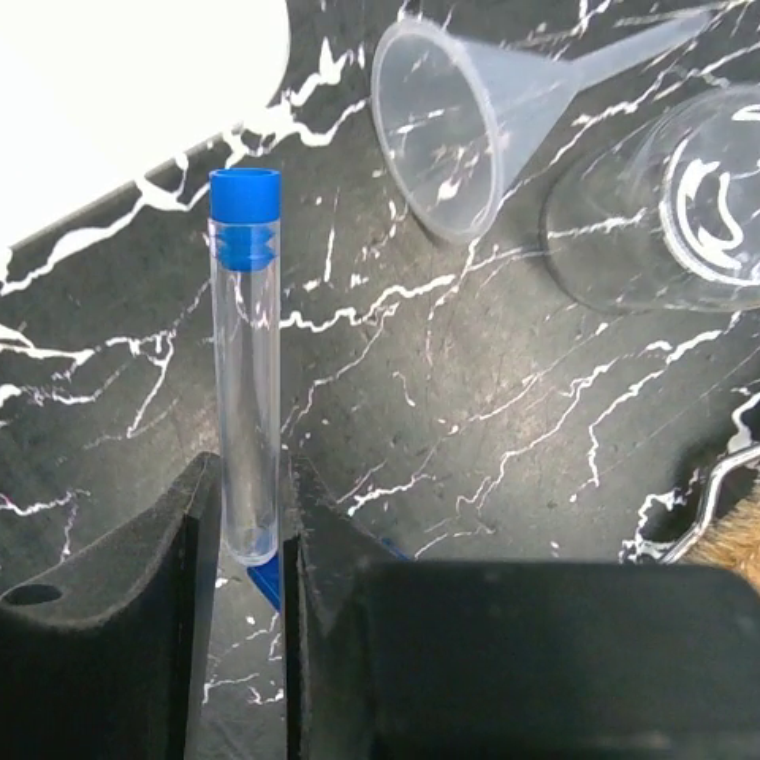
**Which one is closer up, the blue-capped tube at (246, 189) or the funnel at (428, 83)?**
blue-capped tube

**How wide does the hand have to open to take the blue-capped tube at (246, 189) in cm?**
1.3

